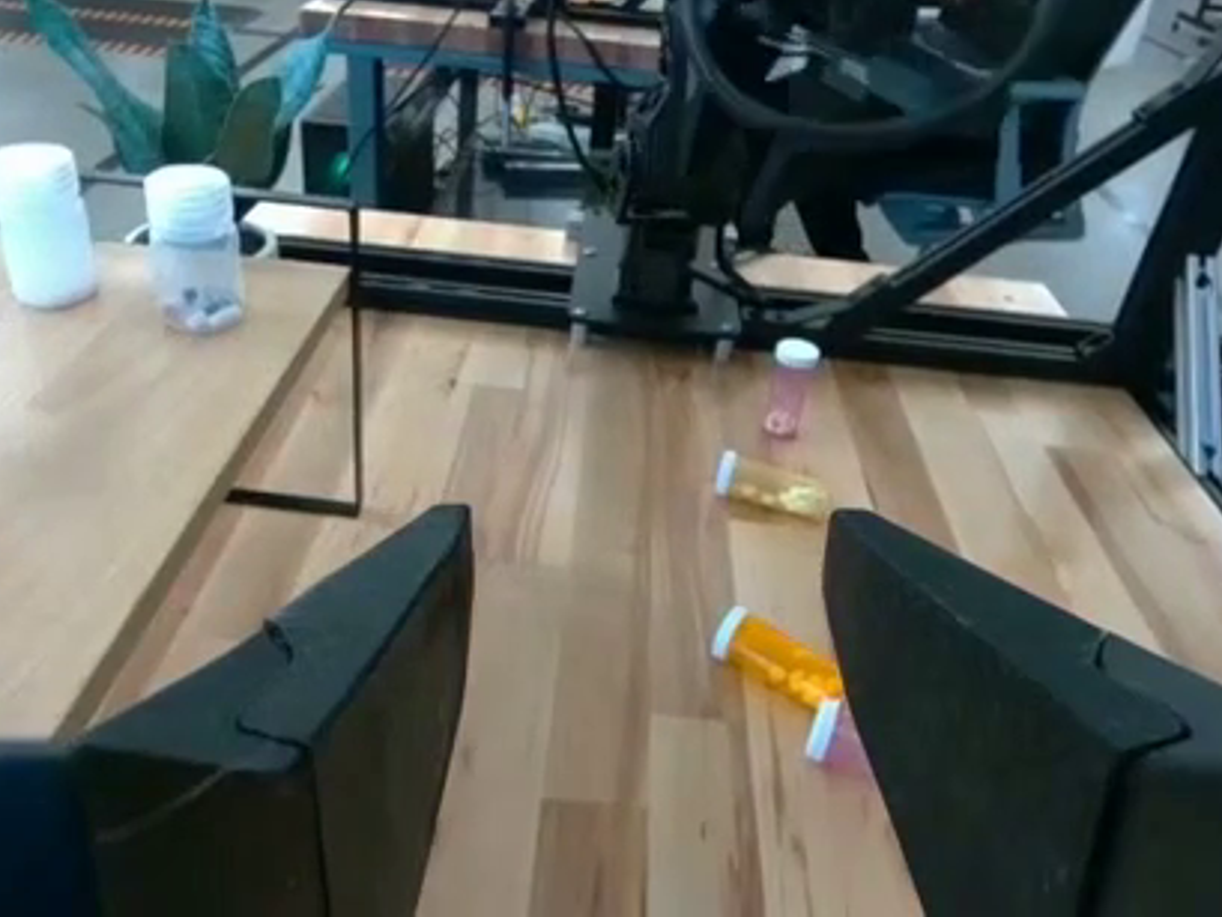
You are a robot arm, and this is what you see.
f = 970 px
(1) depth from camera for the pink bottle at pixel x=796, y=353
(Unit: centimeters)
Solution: 60.3 centimeters
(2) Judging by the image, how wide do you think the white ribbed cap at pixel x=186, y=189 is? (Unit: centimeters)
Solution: 3.1 centimeters
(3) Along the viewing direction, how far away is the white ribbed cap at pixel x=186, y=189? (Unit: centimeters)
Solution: 37.6 centimeters
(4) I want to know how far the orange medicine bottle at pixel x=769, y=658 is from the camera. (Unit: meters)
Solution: 0.451 meters
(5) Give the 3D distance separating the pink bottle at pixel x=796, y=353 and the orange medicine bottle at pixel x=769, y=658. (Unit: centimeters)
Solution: 21.7 centimeters
